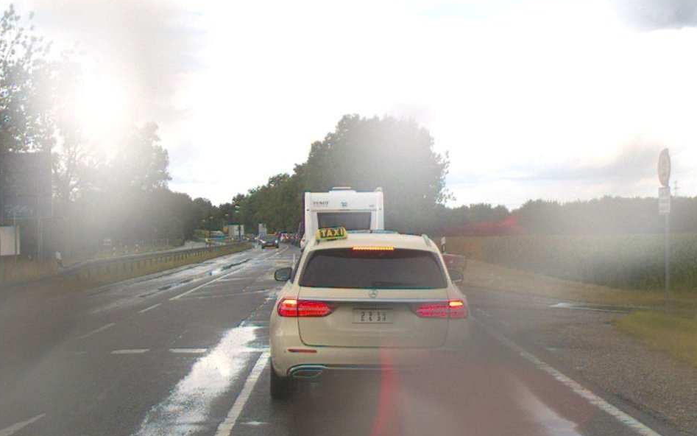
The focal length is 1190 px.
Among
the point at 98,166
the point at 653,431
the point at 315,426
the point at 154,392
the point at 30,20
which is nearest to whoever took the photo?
the point at 653,431

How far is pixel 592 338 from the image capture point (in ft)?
58.4

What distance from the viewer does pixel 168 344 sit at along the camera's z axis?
16.2 m

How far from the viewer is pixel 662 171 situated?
20551mm

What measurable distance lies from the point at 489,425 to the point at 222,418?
6.93 feet

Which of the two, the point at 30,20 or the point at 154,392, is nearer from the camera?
the point at 154,392

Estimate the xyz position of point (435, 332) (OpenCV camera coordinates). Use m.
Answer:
(0.73, 0.91, 9.93)

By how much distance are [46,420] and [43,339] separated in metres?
8.54

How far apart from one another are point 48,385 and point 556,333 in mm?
8876

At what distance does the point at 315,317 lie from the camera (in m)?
9.91

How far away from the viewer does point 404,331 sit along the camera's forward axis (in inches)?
389

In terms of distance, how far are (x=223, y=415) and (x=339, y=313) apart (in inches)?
49.0

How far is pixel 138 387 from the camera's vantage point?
11.4 metres

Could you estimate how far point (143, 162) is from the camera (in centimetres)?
6829

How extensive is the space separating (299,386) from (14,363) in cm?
564

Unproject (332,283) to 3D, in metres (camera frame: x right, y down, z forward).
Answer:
(-0.14, 0.52, 9.95)

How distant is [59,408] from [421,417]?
3.06 m

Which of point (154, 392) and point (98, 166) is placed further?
point (98, 166)

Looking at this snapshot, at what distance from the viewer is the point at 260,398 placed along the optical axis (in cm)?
1056

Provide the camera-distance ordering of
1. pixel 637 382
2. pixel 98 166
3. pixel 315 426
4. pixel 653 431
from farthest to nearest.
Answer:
pixel 98 166 > pixel 637 382 > pixel 315 426 > pixel 653 431

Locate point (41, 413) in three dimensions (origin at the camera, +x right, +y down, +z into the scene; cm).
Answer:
(-256, 155, 992)

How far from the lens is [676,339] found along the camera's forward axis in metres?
17.0

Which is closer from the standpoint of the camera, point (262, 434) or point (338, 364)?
point (262, 434)
